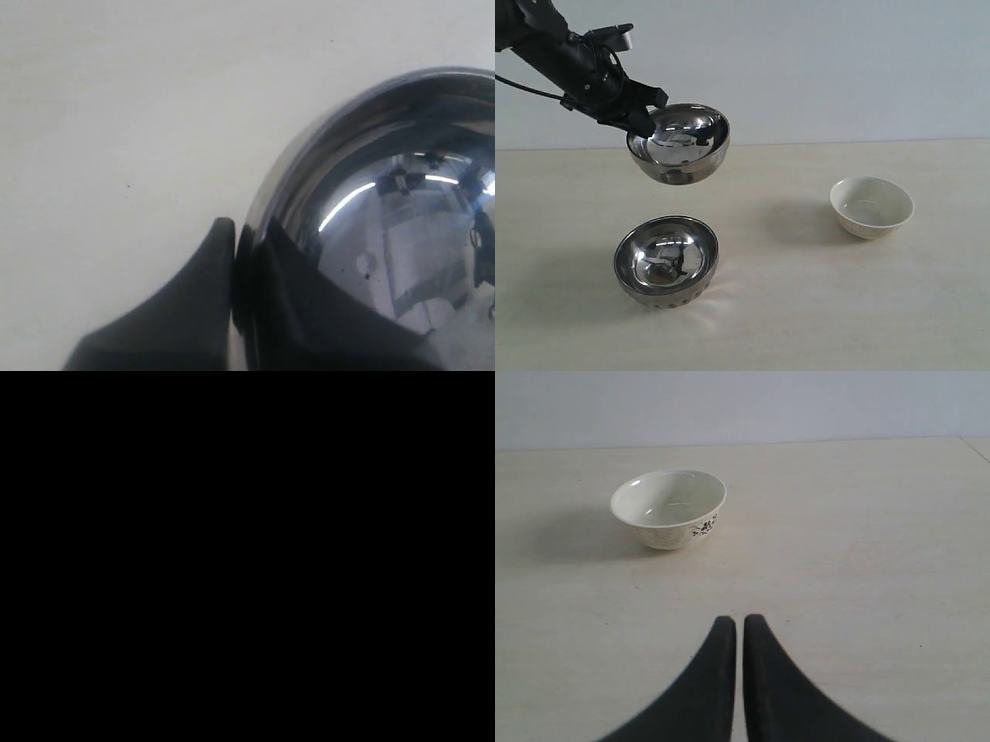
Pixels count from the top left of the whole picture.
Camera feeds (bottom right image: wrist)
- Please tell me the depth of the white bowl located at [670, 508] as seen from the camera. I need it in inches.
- Looks like 19 in.
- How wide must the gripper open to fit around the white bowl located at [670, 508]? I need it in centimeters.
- Roughly 11 cm.
